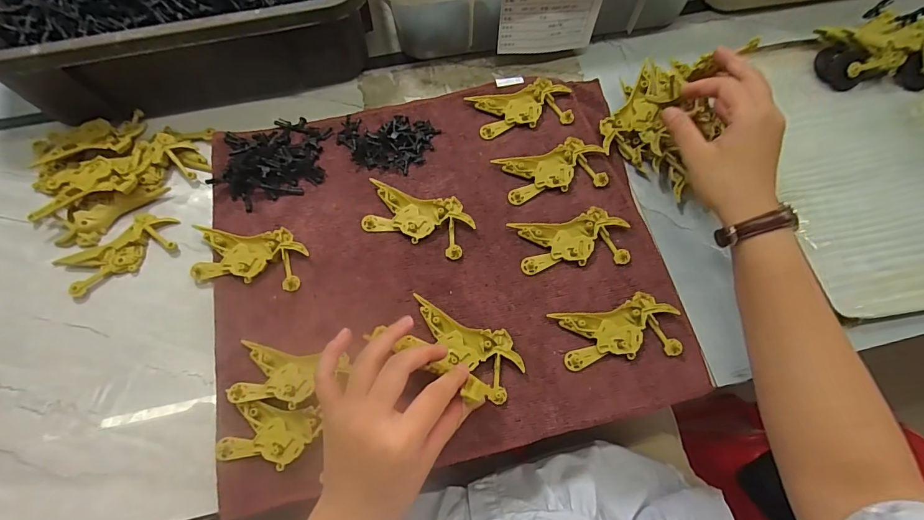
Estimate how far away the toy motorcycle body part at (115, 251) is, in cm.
38.7
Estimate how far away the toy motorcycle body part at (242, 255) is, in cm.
38.1
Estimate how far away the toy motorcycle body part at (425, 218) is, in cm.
39.3
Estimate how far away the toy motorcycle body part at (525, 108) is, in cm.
44.0
